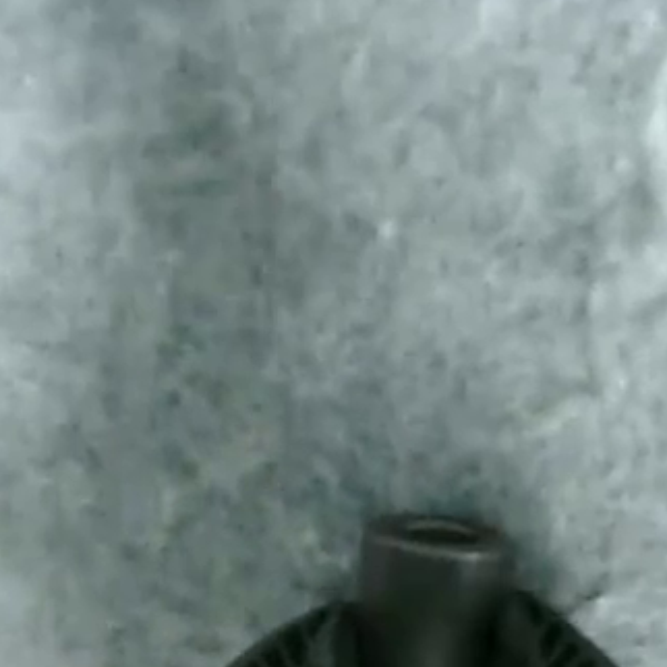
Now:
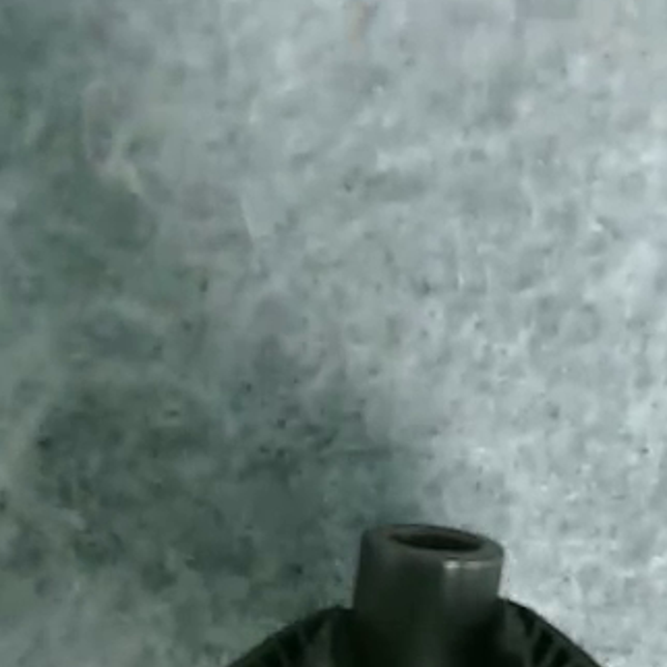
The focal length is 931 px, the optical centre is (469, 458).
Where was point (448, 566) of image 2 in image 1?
moved
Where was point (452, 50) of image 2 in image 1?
out of view
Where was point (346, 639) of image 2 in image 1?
on the gripper
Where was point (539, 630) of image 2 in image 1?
on the gripper
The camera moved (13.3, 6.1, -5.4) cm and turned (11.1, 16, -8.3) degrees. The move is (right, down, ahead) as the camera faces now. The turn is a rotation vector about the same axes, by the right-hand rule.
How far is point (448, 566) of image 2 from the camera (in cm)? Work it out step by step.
Match in image 1: it moved, so can't triangulate
Depth: about 11.5 cm
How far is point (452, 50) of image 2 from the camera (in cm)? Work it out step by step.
Match in image 1: out of view, so can't triangulate
Depth: about 15.6 cm
